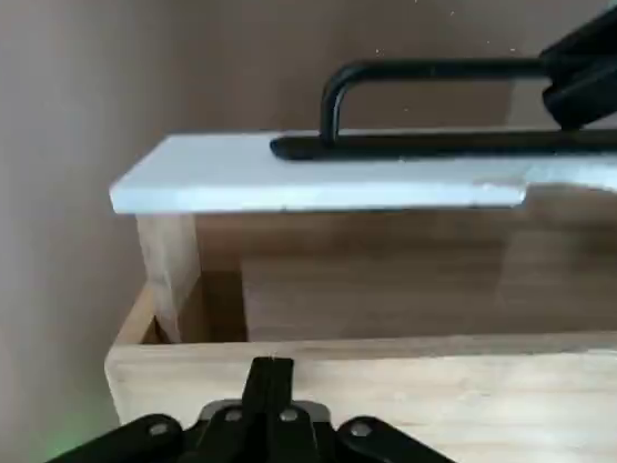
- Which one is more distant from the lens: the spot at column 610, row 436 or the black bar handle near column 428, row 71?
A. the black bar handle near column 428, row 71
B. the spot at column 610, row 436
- B
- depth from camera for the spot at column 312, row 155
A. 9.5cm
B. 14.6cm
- B
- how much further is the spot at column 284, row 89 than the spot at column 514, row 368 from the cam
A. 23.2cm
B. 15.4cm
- B
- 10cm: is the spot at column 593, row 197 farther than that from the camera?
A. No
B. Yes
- B
